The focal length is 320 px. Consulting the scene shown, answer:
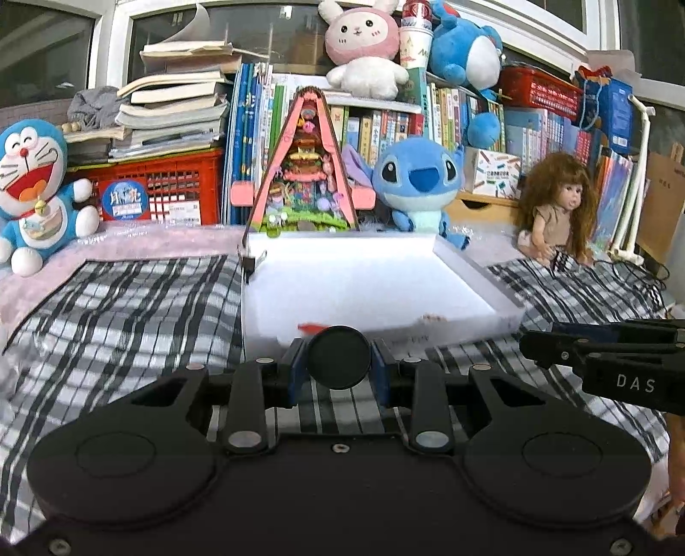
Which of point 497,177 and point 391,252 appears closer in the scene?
point 391,252

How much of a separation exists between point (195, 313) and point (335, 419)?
0.174 meters

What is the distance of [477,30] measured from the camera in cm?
50.1

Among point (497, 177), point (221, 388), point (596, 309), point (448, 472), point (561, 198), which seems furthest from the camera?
point (497, 177)

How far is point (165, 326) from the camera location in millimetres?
278

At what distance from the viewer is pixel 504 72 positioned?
1.979 feet

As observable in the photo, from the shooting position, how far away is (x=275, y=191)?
0.468m

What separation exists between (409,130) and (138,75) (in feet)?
2.315

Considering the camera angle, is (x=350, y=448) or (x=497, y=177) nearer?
(x=350, y=448)

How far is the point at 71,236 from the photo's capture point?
409 millimetres

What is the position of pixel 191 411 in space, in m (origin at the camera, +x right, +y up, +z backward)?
(-0.037, -0.035, -0.068)

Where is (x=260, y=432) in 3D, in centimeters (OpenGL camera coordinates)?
(-1.7, -3.5, -6.1)

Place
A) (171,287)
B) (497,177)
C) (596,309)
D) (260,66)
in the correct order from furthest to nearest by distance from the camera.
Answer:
(497,177) > (260,66) > (596,309) > (171,287)

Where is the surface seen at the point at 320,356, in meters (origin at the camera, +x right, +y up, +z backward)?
(-0.008, -0.037, -0.134)

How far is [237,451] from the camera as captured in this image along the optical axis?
0.054m

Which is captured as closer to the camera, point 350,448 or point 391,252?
point 350,448

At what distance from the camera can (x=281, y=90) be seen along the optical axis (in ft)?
1.601

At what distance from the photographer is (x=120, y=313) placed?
11.25 inches

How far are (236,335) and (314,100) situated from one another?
323 mm

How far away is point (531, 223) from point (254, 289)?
0.567 metres

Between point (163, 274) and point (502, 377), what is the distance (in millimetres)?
406

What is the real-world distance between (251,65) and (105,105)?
301 mm

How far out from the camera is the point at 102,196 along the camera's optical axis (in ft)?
1.551
